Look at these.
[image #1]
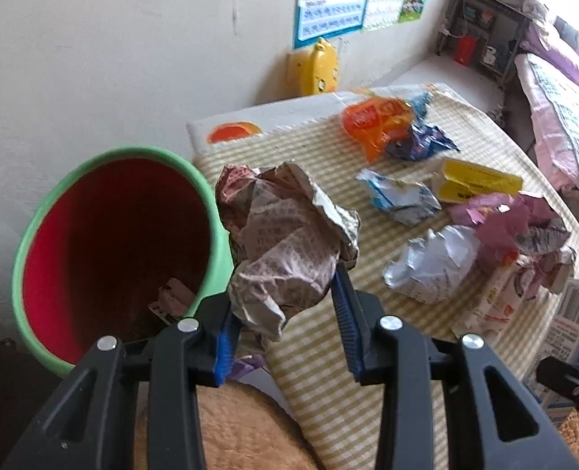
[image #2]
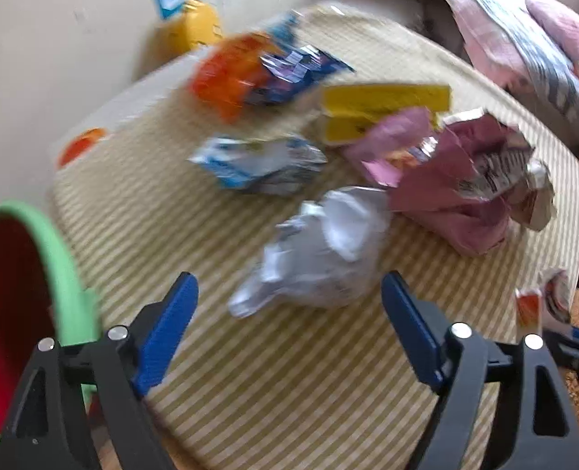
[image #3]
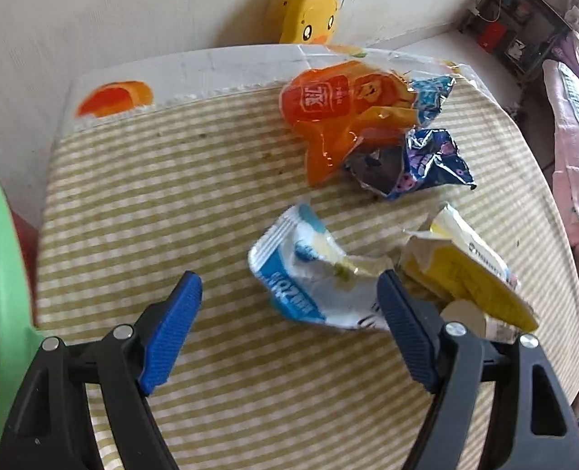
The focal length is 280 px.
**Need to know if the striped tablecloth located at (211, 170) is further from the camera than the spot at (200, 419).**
yes

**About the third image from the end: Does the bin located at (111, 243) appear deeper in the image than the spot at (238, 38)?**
no

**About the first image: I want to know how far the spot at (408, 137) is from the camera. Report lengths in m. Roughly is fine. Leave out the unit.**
0.32

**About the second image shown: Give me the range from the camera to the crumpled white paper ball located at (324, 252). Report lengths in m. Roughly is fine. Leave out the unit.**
0.14

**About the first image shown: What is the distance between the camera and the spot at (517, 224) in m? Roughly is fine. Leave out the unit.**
0.17

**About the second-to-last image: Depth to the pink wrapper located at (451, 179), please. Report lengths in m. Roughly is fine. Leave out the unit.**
0.14

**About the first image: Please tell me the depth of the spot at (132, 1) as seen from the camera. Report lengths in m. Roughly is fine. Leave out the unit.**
0.25

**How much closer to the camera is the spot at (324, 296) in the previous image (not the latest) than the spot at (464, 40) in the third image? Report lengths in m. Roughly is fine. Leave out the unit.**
1.21

